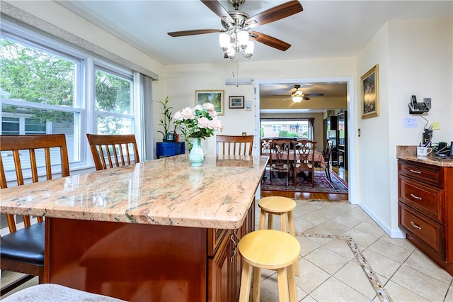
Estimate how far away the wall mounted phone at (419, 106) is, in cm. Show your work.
Edges: (408, 107), (429, 107)
Real size across the line of sight ≈ 21.6 cm
Apparent size = 429 − 408 = 21 px
Focal length ≈ 210 px
Depth = focal length × real size ÷ apparent size = 210 × 21.6 ÷ 21 = 216.0 cm
